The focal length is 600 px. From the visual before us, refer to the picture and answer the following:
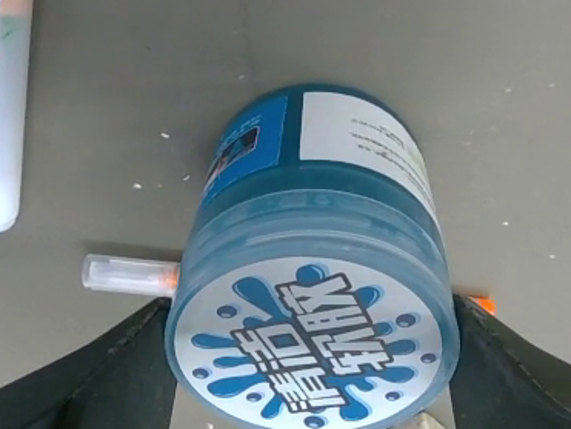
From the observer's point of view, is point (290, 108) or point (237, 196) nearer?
point (237, 196)

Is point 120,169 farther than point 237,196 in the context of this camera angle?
Yes

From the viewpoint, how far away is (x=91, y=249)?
208 millimetres

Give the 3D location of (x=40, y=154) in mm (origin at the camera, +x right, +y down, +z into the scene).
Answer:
(-74, -18, 186)

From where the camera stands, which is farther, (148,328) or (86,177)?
(86,177)

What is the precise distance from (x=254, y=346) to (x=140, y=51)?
8.7cm

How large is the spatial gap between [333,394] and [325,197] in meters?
0.046

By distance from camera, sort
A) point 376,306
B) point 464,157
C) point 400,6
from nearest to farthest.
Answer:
point 376,306, point 400,6, point 464,157

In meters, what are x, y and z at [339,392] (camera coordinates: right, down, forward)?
(0.012, 0.041, 0.135)

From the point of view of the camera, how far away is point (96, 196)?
194 millimetres

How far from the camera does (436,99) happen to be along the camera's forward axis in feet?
0.551

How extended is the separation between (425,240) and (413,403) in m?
0.038

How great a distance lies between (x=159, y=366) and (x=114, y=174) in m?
0.081

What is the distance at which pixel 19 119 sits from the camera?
171 mm

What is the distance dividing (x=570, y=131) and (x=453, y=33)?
0.047 m

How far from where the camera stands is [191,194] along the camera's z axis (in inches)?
7.54

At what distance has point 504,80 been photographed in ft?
0.536

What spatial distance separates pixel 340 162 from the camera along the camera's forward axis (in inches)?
5.30

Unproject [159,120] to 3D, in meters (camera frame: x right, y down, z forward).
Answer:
(-0.036, -0.027, 0.176)

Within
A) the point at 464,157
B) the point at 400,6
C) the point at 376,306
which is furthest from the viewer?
the point at 464,157

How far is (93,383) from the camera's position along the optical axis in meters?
0.093

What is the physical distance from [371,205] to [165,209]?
0.090 metres

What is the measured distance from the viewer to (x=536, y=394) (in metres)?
0.084
